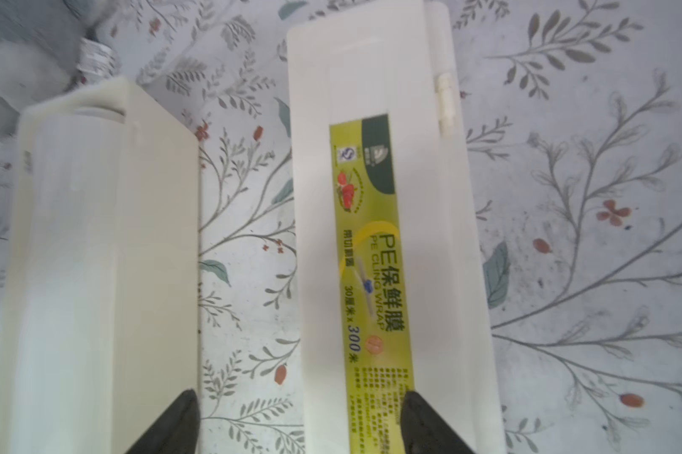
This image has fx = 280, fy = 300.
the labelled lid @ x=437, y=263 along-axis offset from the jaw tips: 5 centimeters
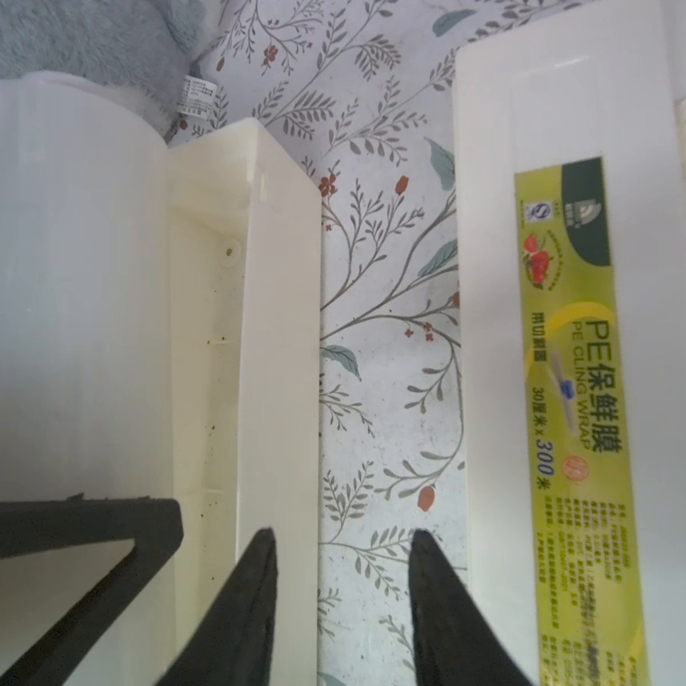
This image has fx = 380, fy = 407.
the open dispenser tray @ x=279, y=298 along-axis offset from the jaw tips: 11 centimeters
